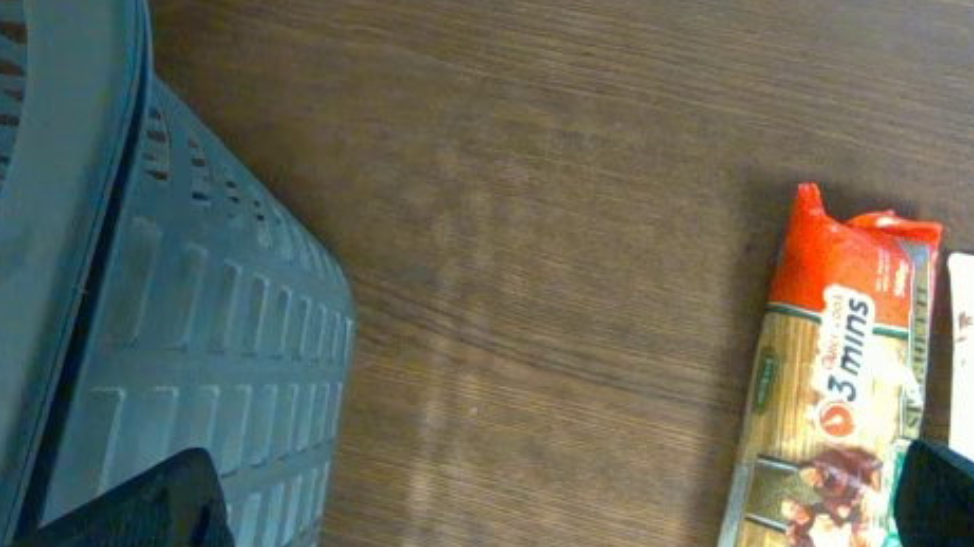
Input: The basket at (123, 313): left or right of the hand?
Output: left
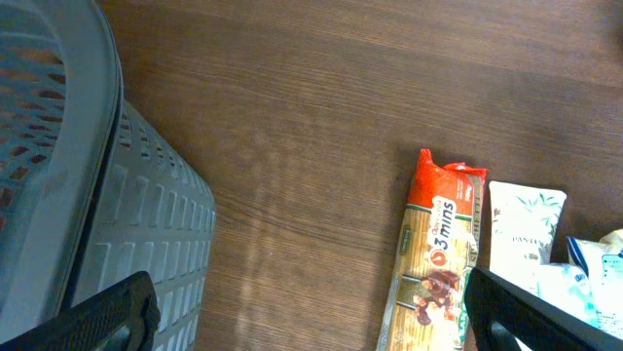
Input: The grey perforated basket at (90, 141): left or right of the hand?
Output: left
